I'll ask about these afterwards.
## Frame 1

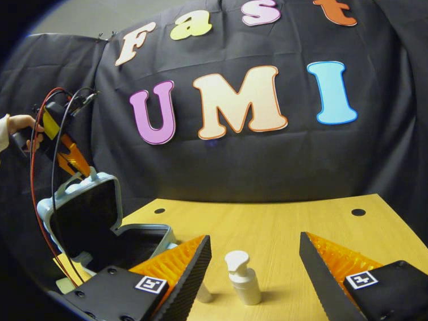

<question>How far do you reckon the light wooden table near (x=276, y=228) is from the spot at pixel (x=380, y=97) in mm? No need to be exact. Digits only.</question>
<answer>698</answer>
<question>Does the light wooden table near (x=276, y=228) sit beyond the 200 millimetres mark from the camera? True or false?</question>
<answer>True</answer>
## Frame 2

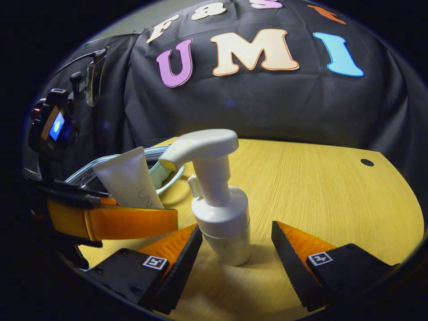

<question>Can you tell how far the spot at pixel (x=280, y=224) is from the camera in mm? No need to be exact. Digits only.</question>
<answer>121</answer>
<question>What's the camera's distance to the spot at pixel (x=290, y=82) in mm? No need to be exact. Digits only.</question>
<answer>402</answer>
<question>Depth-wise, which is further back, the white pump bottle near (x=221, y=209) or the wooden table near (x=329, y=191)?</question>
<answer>wooden table</answer>
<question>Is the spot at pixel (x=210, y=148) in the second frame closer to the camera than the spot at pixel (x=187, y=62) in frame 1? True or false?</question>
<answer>True</answer>
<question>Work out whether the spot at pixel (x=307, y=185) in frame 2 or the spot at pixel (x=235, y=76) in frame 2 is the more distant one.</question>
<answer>spot at pixel (x=235, y=76) in frame 2</answer>
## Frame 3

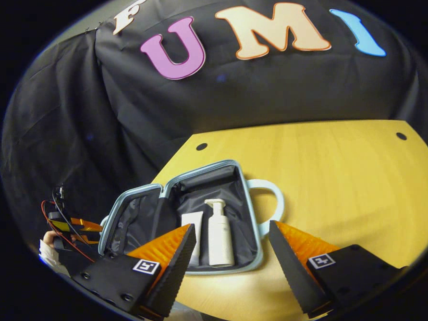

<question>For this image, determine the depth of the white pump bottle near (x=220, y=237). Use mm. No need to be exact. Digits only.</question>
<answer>256</answer>
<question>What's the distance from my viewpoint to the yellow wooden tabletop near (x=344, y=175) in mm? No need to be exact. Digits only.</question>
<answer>287</answer>
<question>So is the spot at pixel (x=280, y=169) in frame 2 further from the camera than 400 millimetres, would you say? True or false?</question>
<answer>False</answer>
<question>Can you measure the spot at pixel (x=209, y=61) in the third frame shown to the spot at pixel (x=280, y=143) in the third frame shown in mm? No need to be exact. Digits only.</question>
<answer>430</answer>
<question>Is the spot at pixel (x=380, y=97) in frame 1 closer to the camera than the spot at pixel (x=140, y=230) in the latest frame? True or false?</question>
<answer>False</answer>
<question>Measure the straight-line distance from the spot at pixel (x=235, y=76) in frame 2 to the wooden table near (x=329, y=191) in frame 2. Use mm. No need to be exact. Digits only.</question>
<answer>563</answer>
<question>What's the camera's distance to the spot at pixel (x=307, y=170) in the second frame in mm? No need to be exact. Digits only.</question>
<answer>309</answer>
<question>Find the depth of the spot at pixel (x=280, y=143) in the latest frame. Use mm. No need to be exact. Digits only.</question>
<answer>494</answer>
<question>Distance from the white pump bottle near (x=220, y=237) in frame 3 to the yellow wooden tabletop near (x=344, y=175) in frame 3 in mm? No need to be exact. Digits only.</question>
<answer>347</answer>
